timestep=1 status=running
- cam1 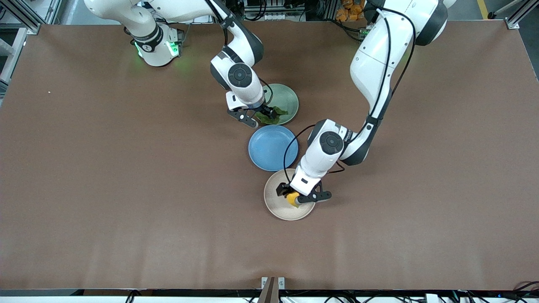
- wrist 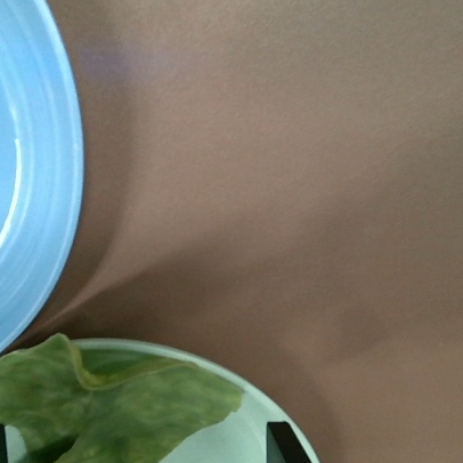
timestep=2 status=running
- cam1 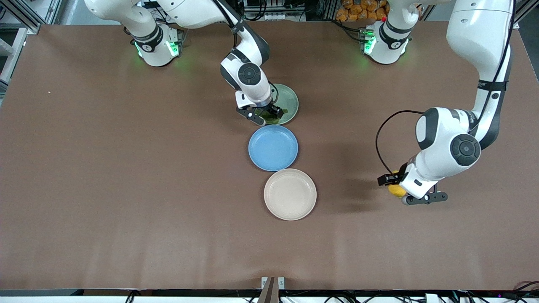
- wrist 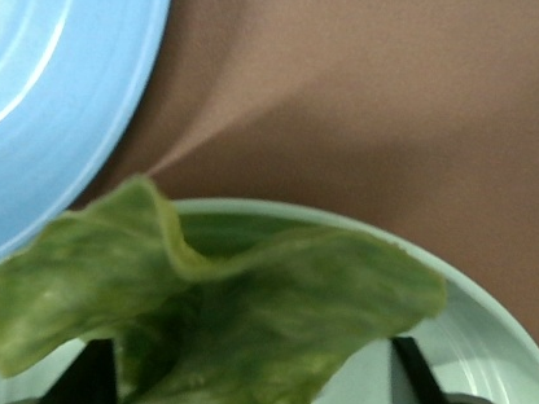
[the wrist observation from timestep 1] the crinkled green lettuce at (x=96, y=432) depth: 18.5 centimetres
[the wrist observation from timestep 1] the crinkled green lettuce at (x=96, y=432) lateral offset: 1.9 centimetres left
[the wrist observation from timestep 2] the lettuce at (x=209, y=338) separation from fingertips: 4.1 centimetres
